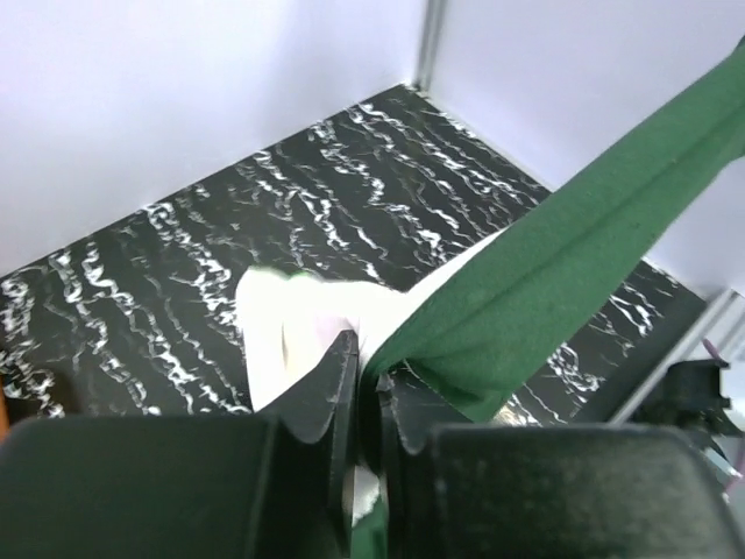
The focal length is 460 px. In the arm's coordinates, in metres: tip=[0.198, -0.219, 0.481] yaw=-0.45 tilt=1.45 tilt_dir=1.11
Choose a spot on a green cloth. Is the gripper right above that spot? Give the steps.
Green cloth: pixel (588, 245)
Going straight down, the gripper lands at: (343, 515)
Offset right in the picture ~ 0.075 m
Offset up in the picture ~ 0.032 m
Picture right, in the arm's axes = (cos(yaw), sin(yaw)) = (cos(-0.45), sin(-0.45)) = (0.900, -0.435)
Picture up, in the arm's axes = (-sin(yaw), cos(yaw)) = (0.435, 0.900)
Move = offset right * picture right + offset up * picture up = 0.075 * (0.900, -0.435) + 0.032 * (0.435, 0.900) = (0.081, -0.004) m
New position = tip + move = (0.198, -0.219) + (0.081, -0.004) = (0.279, -0.223) m
Length of the move = sqrt(0.081**2 + (-0.004)**2) = 0.081 m
Lined up (within 0.02 m)? 0.081 >= 0.02, so no
